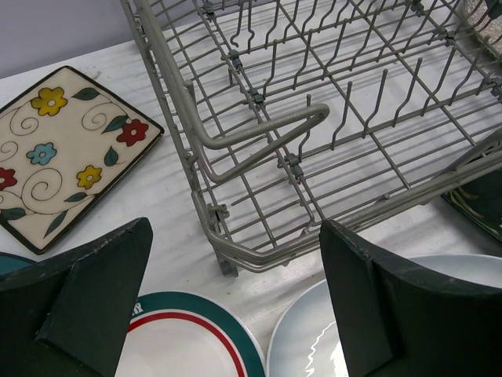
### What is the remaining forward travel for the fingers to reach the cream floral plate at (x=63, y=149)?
approx. 0.21 meters

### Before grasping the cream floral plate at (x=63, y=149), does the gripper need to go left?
yes

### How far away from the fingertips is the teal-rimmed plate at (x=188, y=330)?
approx. 0.21 meters

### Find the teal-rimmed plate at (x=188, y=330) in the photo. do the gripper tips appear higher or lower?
higher

